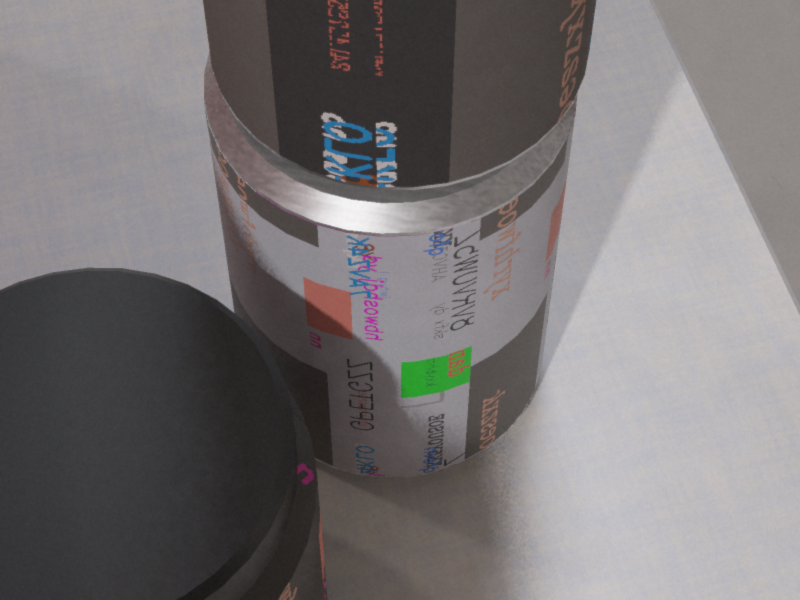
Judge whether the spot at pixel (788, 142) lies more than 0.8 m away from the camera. yes
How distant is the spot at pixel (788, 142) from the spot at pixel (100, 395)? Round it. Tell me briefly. About 1.32 m apart.
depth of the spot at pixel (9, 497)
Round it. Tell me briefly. I'd estimate 0.32 m.
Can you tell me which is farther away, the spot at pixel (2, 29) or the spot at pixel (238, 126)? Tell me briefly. The spot at pixel (2, 29) is deeper.
